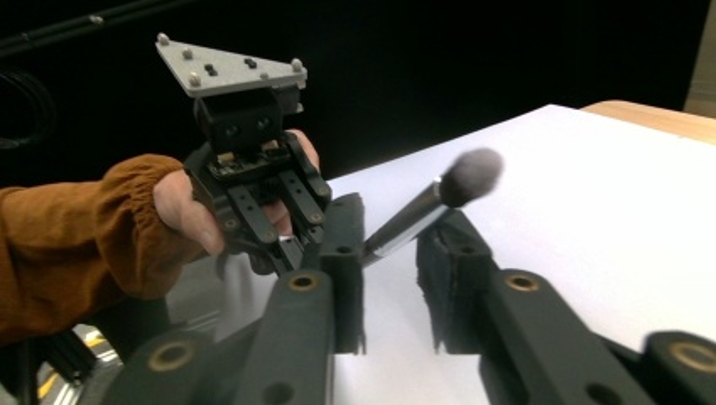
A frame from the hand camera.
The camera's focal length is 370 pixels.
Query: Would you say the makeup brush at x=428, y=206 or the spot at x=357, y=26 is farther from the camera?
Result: the spot at x=357, y=26
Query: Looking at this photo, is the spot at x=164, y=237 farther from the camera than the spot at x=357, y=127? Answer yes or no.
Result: no
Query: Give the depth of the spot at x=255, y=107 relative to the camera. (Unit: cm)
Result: 21 cm
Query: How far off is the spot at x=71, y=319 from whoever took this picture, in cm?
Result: 33 cm
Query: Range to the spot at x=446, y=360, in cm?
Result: 23 cm
